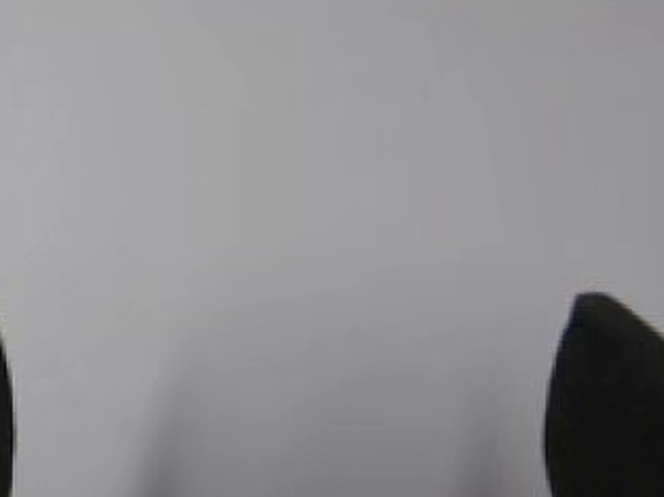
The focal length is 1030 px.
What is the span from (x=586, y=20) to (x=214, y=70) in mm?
94

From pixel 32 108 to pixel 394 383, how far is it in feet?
0.333

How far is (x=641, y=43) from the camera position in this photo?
0.260 metres

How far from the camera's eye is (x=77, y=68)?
0.230 metres

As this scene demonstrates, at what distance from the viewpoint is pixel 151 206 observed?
0.230 metres

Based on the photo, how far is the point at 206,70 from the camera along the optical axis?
236 mm

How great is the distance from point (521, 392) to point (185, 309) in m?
0.079

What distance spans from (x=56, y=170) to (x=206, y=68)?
0.135 ft

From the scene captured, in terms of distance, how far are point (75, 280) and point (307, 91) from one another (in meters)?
0.068

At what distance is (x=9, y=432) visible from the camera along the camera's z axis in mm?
119

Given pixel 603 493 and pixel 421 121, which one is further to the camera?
pixel 421 121

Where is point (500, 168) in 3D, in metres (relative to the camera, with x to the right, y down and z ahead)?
(0.040, -0.019, 0.248)

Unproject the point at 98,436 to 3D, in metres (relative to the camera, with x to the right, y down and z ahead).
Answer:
(-0.050, 0.040, 0.223)

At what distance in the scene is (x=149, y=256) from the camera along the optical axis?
0.750ft

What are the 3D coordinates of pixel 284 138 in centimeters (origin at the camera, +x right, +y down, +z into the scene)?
(-1.1, -2.5, 23.8)

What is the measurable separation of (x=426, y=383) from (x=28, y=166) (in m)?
0.101

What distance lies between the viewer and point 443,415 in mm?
239

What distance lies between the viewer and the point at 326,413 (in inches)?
9.18

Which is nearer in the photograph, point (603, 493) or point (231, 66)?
point (603, 493)

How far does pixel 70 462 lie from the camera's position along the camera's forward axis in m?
0.221
